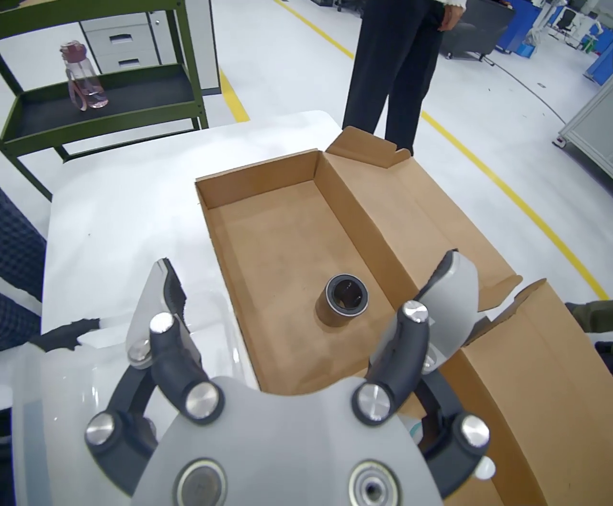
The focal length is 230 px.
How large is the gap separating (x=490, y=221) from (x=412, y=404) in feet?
4.810

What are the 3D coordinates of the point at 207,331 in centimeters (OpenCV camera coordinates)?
(-11.6, 11.3, 29.8)

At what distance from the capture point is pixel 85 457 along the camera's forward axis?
0.223 meters

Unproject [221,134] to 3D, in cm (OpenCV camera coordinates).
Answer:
(-16.1, -23.6, 48.6)

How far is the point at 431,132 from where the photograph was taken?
1.663 meters

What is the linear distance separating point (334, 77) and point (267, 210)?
7.039 ft

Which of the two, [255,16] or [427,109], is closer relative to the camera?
[427,109]

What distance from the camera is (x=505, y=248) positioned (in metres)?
1.193

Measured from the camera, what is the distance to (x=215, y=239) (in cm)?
31.7

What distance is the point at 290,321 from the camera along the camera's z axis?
12.20 inches

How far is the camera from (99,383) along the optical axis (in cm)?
26.1

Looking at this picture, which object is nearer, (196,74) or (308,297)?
(308,297)

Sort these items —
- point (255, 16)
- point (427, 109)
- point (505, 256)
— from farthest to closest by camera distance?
point (255, 16) → point (427, 109) → point (505, 256)

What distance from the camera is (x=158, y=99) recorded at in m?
0.841

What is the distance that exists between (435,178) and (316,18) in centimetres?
290.7

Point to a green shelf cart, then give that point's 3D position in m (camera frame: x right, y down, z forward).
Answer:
(147, 93), at (-0.582, -0.596, 0.861)

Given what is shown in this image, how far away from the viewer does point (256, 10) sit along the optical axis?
2.725 metres

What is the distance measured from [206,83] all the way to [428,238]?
1889mm
